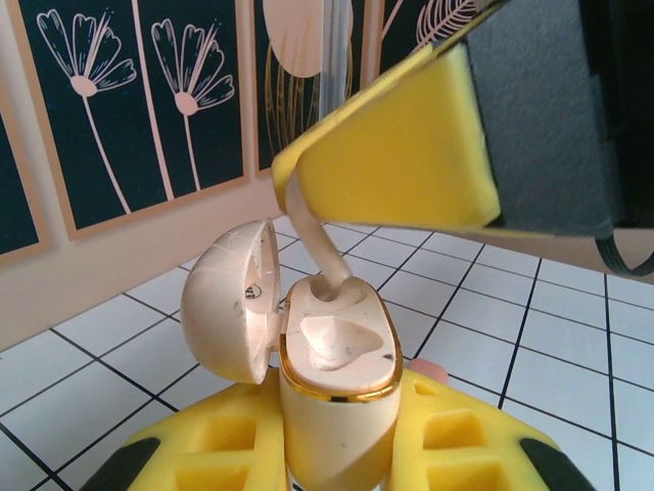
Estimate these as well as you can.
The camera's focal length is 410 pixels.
Question: How far off is the pale beige stemmed wireless earbud located at <310, 227> from whoever took this picture, in cm?
Answer: About 9.1 centimeters from the camera.

Question: How much farther from the camera is point <554, 432> than point <472, 457>, in cm?
Answer: Point <554, 432> sits 32.6 centimeters further back.

Question: Find the distance between point <200, 383> and the camera. Answer in cm.
Answer: Roughly 42.6 centimeters.

